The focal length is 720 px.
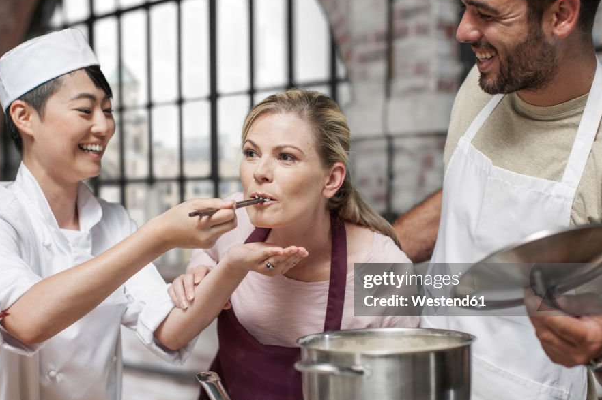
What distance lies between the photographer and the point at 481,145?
1.66 meters

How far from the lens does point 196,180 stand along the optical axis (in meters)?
5.39

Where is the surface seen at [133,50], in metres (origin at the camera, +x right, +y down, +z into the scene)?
(-1.37, -1.22, 5.90)

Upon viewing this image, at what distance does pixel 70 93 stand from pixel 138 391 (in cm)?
340

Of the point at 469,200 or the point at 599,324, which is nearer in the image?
the point at 599,324

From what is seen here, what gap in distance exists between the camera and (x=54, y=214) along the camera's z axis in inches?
65.9

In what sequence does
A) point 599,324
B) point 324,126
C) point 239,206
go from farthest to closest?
point 324,126 → point 239,206 → point 599,324

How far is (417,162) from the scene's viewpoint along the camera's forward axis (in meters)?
3.58

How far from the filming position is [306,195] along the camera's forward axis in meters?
1.53

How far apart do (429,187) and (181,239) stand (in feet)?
7.98

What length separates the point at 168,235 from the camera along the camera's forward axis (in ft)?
4.24

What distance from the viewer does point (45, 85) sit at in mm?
1588

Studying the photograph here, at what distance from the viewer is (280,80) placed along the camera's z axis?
4844mm

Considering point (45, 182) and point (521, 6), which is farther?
point (45, 182)

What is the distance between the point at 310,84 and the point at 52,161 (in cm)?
310

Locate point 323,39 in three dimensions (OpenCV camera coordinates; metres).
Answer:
(0.14, -1.00, 4.53)

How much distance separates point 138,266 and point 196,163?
417 centimetres

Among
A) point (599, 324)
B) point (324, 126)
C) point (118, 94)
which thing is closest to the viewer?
point (599, 324)

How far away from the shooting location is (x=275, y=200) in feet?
4.88

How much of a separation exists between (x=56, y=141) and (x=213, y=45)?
3838 mm

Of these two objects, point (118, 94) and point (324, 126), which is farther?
point (118, 94)

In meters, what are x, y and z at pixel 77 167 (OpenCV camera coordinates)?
(-0.49, -0.07, 1.58)

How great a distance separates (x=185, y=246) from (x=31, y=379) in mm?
577
